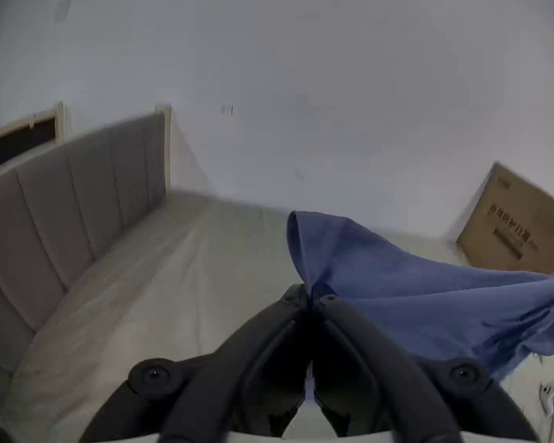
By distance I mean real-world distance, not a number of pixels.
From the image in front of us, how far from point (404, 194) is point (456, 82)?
0.54 meters

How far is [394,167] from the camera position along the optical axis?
2.576ft

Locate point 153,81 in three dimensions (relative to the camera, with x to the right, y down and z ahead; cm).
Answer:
(-54.9, -56.5, 73.0)

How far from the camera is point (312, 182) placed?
872 mm

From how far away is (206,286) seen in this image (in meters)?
0.56

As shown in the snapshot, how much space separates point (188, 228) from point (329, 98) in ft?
2.22

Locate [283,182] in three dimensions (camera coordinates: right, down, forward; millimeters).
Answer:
(24, -157, 890)

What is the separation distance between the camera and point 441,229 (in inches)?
35.51

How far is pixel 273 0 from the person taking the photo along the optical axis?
519 mm

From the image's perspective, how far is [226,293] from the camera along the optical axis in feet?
1.82

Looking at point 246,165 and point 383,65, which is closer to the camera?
point 383,65

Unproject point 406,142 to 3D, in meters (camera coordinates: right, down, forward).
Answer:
(0.498, -0.300, 0.724)

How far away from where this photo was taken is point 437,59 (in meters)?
0.52

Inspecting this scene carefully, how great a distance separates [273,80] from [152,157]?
0.54 m

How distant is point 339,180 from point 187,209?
61.7 centimetres

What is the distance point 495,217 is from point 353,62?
3.077ft

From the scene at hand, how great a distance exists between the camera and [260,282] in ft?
1.98

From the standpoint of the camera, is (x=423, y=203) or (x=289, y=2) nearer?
(x=289, y=2)

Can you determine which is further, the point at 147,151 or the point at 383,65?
the point at 147,151

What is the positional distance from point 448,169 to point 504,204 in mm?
343

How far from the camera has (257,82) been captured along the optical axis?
0.70 metres
